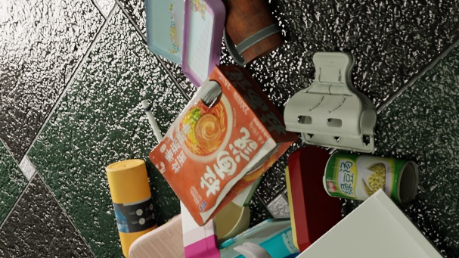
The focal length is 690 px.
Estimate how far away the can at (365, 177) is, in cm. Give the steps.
Edge pixels: (323, 173), (418, 184)
Actual span across the view ~ 13.7 cm
Apparent span = sqrt((418 - 323)**2 + (184 - 173)**2) = 96 px
Distance from the camera = focal length * actual span / apparent span = 690 * 13.7 / 96 = 98.5 cm
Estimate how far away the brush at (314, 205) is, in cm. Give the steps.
Edge pixels: (304, 146), (318, 238)
Actual span across the view ~ 13.9 cm
Apparent span = sqrt((318 - 304)**2 + (238 - 146)**2) = 93 px
Distance from the camera = focal length * actual span / apparent span = 690 * 13.9 / 93 = 103.1 cm
